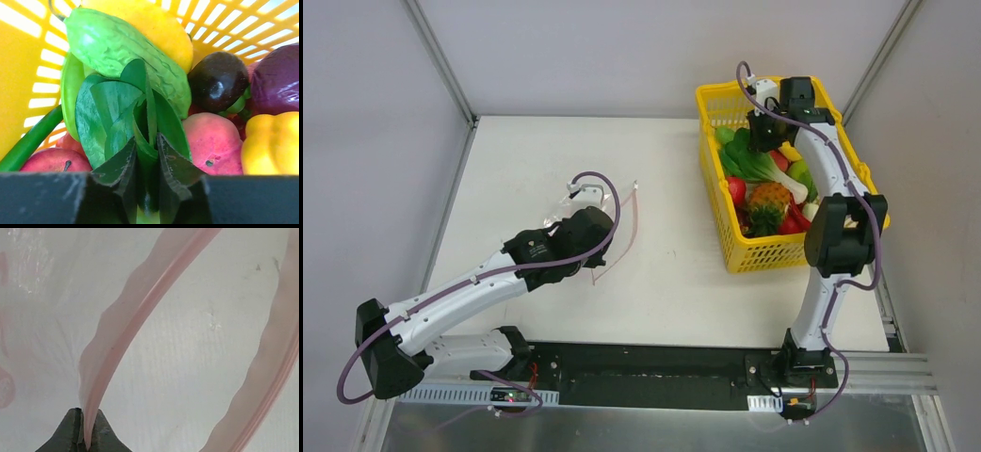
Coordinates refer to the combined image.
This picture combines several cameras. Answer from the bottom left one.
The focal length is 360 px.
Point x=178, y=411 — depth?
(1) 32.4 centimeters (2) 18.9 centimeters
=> 1
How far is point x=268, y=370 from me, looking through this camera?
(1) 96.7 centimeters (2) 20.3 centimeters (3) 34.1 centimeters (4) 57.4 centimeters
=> 3
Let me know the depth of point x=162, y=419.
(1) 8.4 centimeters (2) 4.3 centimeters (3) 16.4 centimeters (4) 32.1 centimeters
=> 4
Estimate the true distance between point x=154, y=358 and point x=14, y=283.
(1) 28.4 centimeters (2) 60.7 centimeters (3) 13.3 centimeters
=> 3
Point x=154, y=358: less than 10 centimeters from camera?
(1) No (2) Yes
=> 1
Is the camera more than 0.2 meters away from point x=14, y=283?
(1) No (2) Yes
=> 2
